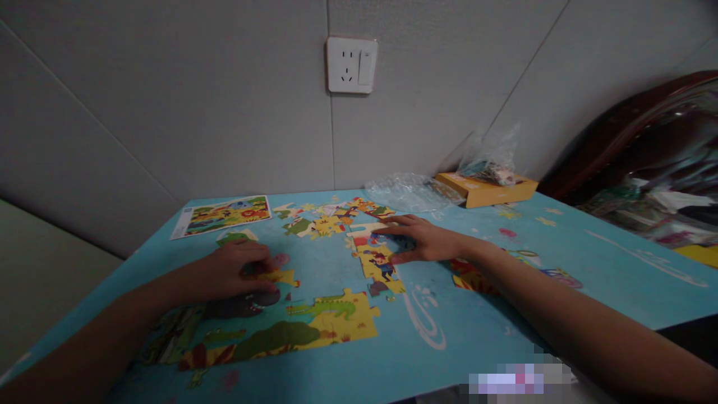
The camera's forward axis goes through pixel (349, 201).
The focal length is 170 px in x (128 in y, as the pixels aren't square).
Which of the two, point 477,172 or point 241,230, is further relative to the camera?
point 477,172

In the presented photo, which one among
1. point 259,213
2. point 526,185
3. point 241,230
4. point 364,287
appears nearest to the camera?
point 364,287

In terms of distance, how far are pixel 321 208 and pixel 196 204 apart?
316mm

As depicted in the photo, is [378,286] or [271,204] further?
[271,204]

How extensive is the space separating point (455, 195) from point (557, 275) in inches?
9.39

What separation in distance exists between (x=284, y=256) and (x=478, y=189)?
47.7 centimetres

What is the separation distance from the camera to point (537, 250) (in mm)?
321

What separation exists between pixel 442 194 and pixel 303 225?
0.353 m

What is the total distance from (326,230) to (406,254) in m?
0.162

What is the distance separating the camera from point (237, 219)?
0.381 meters

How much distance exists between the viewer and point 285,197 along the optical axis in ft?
1.558

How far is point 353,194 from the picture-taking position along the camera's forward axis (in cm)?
48.8

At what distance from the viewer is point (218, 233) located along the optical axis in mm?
348

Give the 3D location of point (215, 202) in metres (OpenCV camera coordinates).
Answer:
(-0.345, 0.005, 0.447)

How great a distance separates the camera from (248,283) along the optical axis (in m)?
0.228

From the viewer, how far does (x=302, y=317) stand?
8.56 inches

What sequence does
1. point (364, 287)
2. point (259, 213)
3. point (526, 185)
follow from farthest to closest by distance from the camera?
point (526, 185)
point (259, 213)
point (364, 287)

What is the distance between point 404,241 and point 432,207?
0.487ft

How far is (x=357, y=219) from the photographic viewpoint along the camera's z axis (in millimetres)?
387

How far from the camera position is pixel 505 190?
43.5cm

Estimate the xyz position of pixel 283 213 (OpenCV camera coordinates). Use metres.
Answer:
(-0.153, 0.038, 0.403)

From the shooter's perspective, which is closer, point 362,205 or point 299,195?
point 362,205

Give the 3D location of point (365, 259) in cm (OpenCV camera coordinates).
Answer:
(2.7, 13.0, 29.6)
